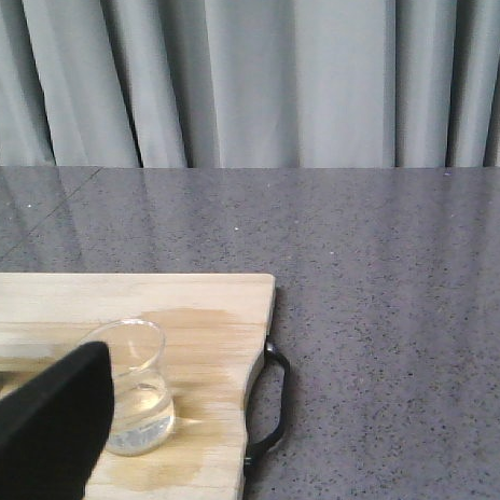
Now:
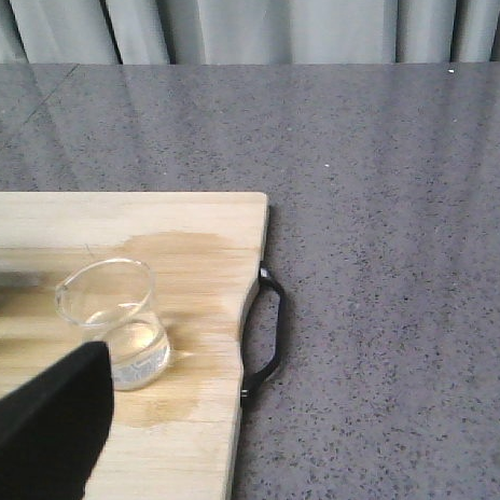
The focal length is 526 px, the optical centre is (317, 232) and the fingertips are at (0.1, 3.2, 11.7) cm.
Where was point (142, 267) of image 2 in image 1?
[154, 328]
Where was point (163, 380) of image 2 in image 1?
[166, 447]
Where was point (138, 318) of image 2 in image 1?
[145, 383]
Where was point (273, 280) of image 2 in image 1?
[278, 354]
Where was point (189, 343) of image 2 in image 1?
[193, 411]
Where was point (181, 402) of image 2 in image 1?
[183, 467]
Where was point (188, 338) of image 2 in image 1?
[193, 406]
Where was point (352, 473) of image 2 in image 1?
out of view
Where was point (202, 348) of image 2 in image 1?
[206, 416]
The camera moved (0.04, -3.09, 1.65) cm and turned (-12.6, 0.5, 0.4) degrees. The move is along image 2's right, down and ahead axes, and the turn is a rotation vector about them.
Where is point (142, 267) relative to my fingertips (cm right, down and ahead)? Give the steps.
Match in image 1: (154, 328)
Lens distortion: small
With the camera's turn undone = (154, 328) rotated by (12.6, -0.5, -0.4) degrees = (152, 213)
Disparity in y = 213 - 267 = -54 px
Pixels from centre = 213 - 232 = -19 px
Depth = (focal length * move down - pixels from centre * move ahead) / disparity = (526 * (-3.09) - (-19) * 1.65) / (-54) = (-1625.34 - (-31.35)) / (-54) = -1593.99 / (-54) = 29.5 cm
Right of the camera = (x - centre x) * depth / focal length = (142 - 317) * 29.5 / 526 = -9.8 cm
Down from the camera = (y - centre y) * depth / focal length = (267 - 232) * 29.5 / 526 = 2.0 cm
From the fingertips = (right, down, depth) - fingertips = (-9.8, 2.0, 29.5) - (0.1, 3.2, 11.7) = (-9.9, -1.2, 17.8) cm
If I closed now, would that point be between the fingertips? no
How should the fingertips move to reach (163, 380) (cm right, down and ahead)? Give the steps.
Match in image 1: (166, 447)
Lens distortion: small
With the camera's turn undone = (166, 447) rotated by (12.6, -0.5, -0.4) degrees = (171, 323)
Disparity in y = 323 - 380 = -57 px
Pixels from centre = 323 - 232 = 91 px
Depth = (focal length * move down - pixels from centre * move ahead) / disparity = (526 * (-3.09) - 91 * 1.65) / (-57) = (-1625.34 - 150.15) / (-57) = -1775.49 / (-57) = 31.1 cm
Right of the camera = (x - centre x) * depth / focal length = (163 - 317) * 31.1 / 526 = -9.1 cm
Down from the camera = (y - centre y) * depth / focal length = (380 - 232) * 31.1 / 526 = 8.8 cm
From the fingertips = (right, down, depth) - fingertips = (-9.1, 8.8, 31.1) - (0.1, 3.2, 11.7) = (-9.2, 5.6, 19.4) cm
If I closed now, would that point be between the fingertips? no
